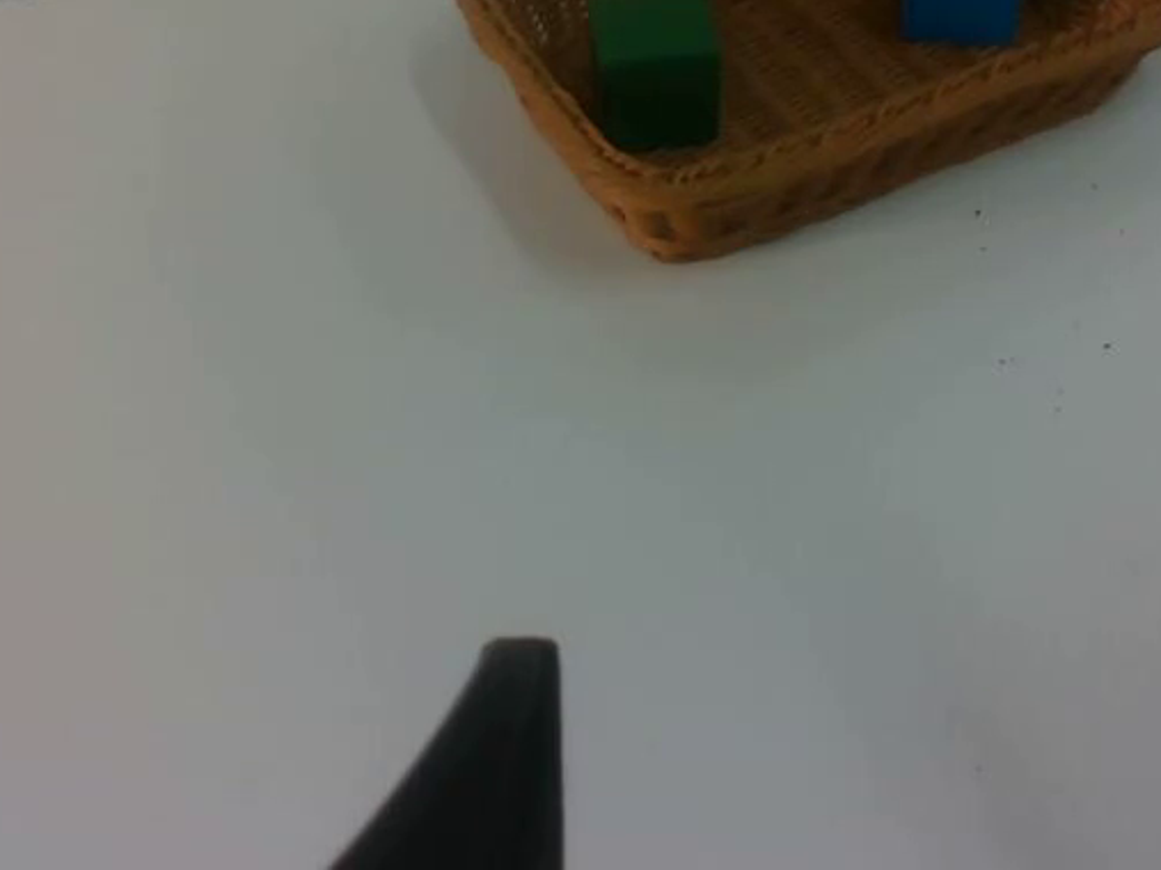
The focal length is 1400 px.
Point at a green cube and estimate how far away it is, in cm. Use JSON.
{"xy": [658, 46], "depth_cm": 56.8}
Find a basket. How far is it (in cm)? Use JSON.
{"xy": [820, 147], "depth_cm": 52.1}
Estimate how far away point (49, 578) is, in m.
0.484
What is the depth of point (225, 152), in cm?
63.3
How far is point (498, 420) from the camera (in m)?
0.523
